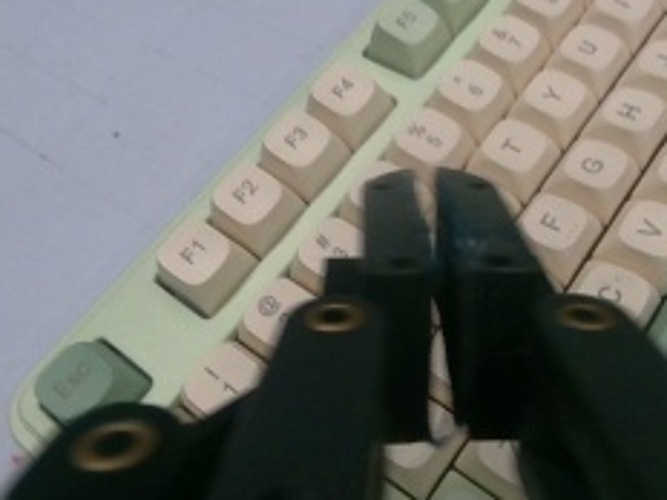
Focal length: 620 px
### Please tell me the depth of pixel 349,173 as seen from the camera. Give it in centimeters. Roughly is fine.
16

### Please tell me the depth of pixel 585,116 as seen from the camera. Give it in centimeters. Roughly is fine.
15

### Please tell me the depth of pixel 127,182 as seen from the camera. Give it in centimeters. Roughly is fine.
22

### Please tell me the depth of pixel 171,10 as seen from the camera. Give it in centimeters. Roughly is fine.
27

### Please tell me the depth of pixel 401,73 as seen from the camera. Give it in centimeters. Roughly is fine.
17

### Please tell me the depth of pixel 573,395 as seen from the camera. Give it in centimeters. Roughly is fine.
6

